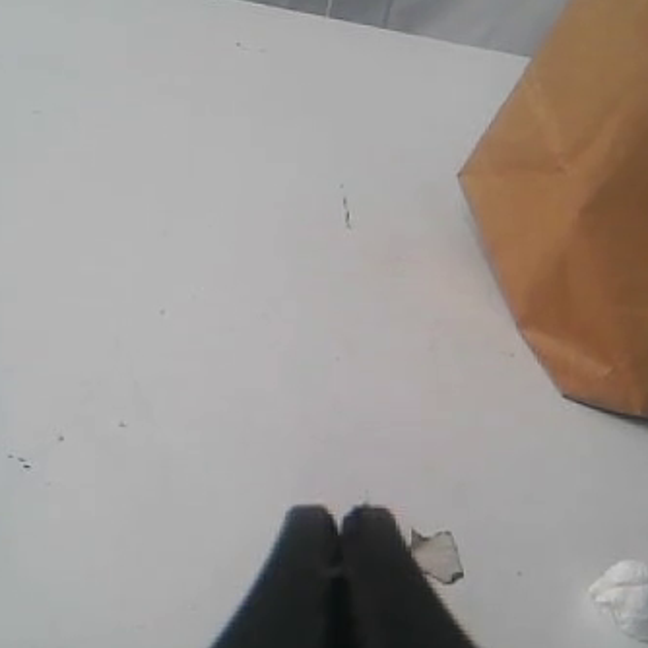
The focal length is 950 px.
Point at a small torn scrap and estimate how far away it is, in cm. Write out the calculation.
Position in the image: (433, 550)
Opposite edges: (430, 535), (443, 582)
Size in pixels = sqrt((443 - 430)^2 + (582 - 535)^2) = 49 px
Real size ≈ 1.7 cm
Distance = focal length * real size / size in pixels = 950 * 1.7 / 49 = 33.0 cm
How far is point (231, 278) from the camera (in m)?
0.418
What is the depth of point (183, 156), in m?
0.494
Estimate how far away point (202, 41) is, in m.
0.622
